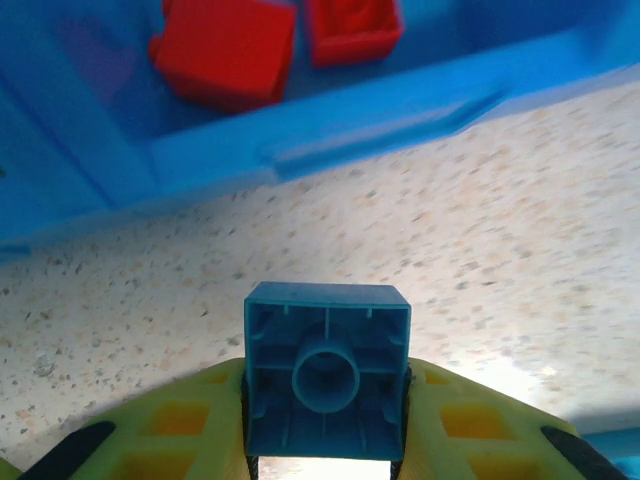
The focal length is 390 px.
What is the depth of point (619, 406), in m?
0.169
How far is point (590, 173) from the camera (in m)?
0.172
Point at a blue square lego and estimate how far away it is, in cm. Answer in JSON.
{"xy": [327, 345], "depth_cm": 7.5}
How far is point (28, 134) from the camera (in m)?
0.080
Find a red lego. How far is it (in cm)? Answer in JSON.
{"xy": [350, 30], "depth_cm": 14.9}
